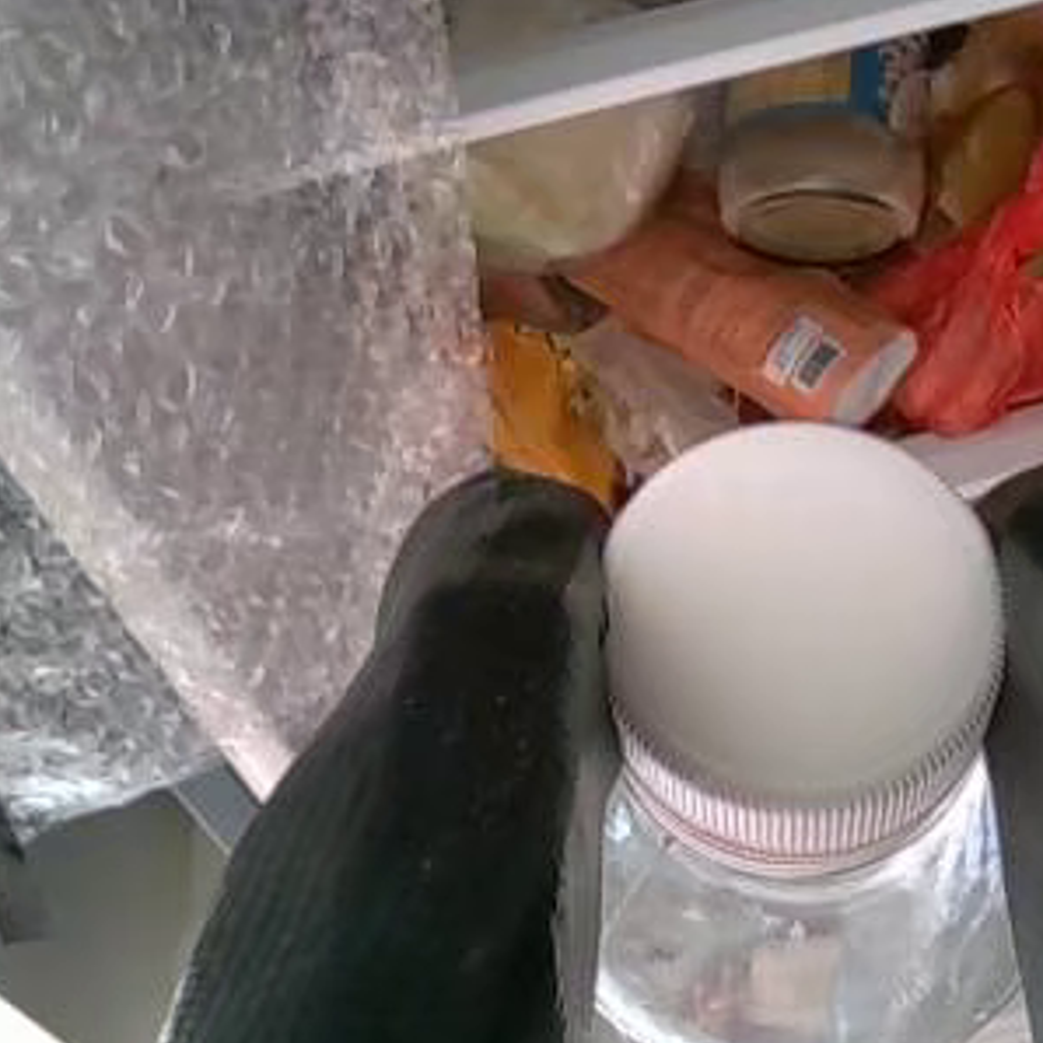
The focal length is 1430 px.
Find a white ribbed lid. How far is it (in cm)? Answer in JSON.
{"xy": [803, 586], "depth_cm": 9.1}
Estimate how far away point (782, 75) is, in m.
0.522
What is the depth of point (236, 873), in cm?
6.5
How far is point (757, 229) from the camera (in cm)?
54.0
